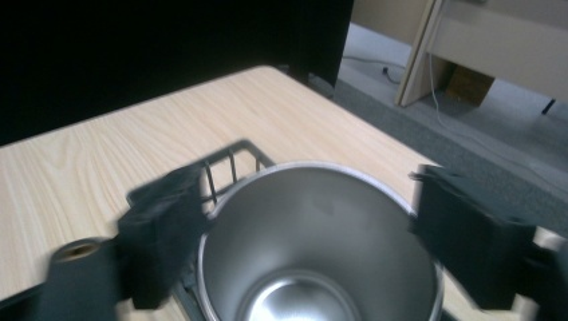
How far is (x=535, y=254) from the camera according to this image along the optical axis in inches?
2.40

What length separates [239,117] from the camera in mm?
423

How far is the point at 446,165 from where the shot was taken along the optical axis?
1.343 metres

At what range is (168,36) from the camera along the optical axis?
34.35 inches

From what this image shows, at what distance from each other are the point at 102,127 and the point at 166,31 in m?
0.584

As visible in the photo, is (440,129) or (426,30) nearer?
(426,30)

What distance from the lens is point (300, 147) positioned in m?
0.377

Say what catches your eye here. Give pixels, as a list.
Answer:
- steel cup (315,266)

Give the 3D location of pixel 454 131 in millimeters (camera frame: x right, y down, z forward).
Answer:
(903, -150, 1526)

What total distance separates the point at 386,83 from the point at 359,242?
193.6 centimetres

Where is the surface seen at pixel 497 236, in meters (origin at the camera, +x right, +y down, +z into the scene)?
(0.046, 0.016, 0.062)

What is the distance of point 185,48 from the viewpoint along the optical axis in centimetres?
93.5

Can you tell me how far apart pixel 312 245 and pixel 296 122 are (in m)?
0.288

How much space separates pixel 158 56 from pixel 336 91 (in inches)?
45.48

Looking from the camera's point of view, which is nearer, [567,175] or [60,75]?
[60,75]

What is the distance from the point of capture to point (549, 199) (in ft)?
3.957

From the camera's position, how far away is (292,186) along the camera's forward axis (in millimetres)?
141

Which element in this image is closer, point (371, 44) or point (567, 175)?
point (567, 175)
